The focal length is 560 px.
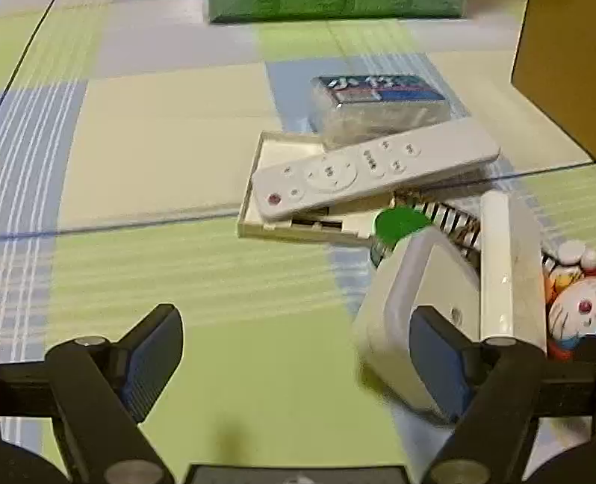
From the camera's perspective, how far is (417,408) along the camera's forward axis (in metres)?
0.225

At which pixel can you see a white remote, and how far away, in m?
(372, 169), 0.312 m

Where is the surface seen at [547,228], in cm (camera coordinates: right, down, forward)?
(15.1, -0.5, 31.5)

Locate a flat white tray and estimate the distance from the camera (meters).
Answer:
(282,229), 0.299 meters

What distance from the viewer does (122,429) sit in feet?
0.241

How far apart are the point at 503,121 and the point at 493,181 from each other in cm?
7.9

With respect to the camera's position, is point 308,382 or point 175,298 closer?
point 308,382

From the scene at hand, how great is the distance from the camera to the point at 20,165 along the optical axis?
334mm

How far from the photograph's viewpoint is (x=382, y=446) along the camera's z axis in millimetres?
217

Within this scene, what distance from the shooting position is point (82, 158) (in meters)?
0.342

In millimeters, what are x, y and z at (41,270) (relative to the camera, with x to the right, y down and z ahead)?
(-136, 17, 275)

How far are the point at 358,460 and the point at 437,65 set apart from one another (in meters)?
0.354

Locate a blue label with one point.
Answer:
[379,102]

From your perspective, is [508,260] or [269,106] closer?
[508,260]

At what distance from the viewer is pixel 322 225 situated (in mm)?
308

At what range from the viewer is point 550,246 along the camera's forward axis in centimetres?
30.5

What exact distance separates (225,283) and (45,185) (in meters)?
0.140

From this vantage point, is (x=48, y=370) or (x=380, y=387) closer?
(x=48, y=370)

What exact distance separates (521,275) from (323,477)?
19.2cm

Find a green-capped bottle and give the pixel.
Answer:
(398, 225)

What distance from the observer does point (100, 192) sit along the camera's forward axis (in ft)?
1.051
